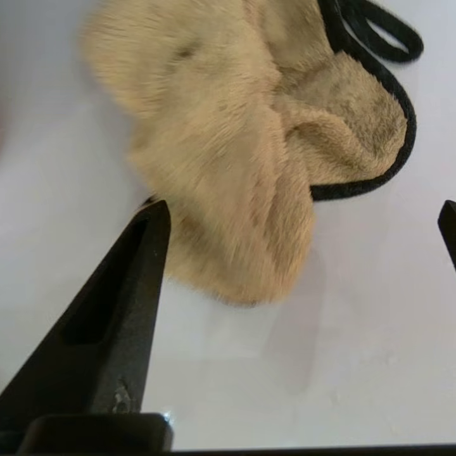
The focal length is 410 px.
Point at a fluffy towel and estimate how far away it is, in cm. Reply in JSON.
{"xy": [268, 119], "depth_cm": 18.1}
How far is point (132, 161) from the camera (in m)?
0.188
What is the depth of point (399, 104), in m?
0.198
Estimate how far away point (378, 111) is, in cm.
19.7
